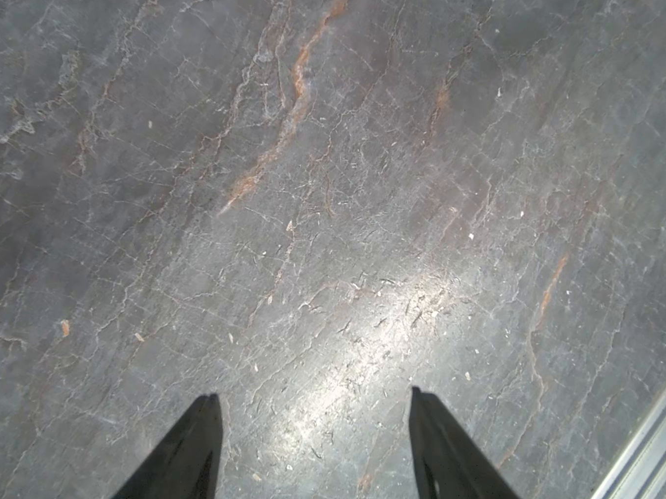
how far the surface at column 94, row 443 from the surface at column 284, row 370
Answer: 11.5 centimeters
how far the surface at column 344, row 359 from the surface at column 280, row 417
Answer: 5.5 centimeters
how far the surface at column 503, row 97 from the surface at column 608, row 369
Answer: 24.4 centimeters
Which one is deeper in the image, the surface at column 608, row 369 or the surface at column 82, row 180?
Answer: the surface at column 608, row 369
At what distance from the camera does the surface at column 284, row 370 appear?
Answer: 22.2 centimeters
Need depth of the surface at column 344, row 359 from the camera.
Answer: 23.6 centimeters
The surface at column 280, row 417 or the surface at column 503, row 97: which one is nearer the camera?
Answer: the surface at column 280, row 417
